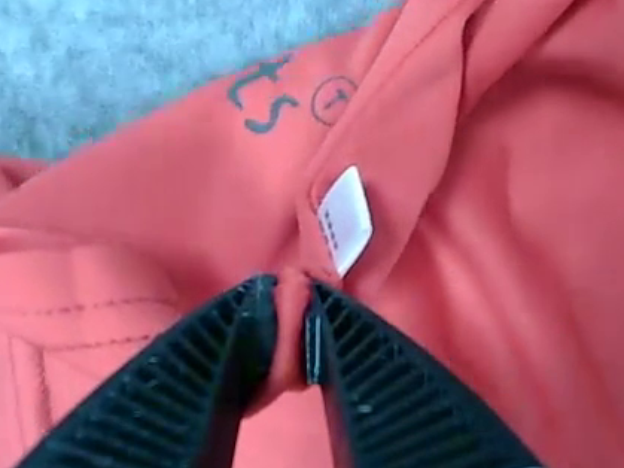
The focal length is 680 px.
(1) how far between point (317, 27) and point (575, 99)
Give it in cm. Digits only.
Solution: 5.9
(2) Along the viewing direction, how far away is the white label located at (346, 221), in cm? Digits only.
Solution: 14.1
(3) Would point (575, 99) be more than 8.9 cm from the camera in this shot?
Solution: Yes
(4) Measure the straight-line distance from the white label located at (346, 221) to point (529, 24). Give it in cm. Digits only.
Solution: 5.6
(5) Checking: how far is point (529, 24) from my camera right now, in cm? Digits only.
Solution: 13.8
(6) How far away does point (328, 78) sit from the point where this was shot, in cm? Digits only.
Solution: 14.6
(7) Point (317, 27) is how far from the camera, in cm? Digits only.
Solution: 15.1
